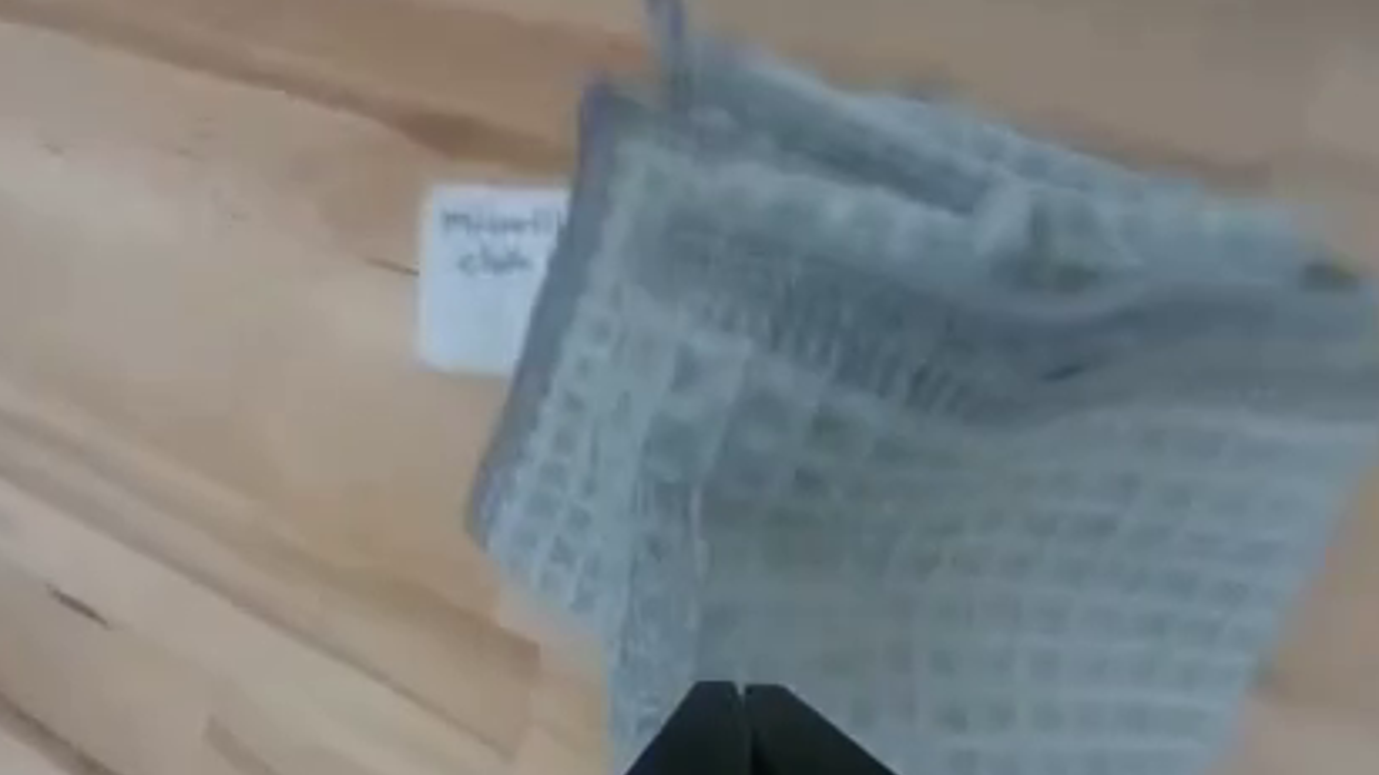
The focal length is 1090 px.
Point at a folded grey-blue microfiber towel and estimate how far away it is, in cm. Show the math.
Position in the image: (964, 504)
Endpoints: (537, 305), (1273, 639)
Apparent span = √((1273 - 537)² + (639 - 305)²) = 808 px
Real span ≈ 14.5 cm
Depth = focal length · real span / apparent span = 1090 · 14.5 / 808 = 19.6 cm
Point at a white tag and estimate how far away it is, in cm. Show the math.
Position in the image: (488, 273)
Endpoints: (475, 374), (496, 184)
Apparent span = √((496 - 475)² + (374 - 184)²) = 191 px
Real span ≈ 4.0 cm
Depth = focal length · real span / apparent span = 1090 · 4.0 / 191 = 22.8 cm
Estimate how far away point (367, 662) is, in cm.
26.0
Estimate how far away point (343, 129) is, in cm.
24.2
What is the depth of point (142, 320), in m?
0.279
